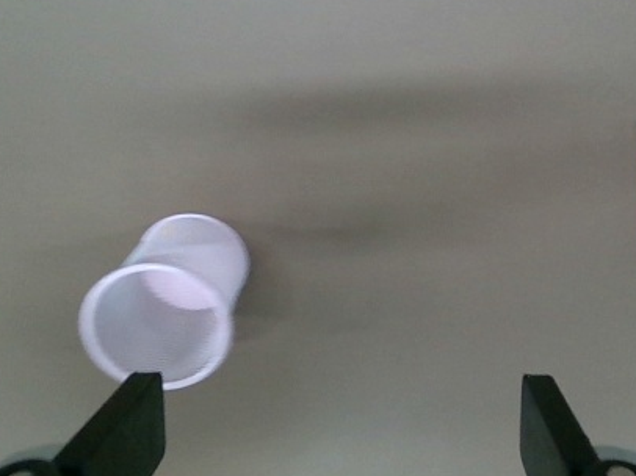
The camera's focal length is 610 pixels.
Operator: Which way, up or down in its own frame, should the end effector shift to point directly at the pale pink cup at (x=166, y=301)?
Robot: Move the gripper down.
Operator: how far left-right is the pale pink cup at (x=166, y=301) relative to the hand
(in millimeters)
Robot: My estimate is 156 millimeters left.
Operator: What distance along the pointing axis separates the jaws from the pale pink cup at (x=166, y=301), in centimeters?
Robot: 30 centimeters forward.
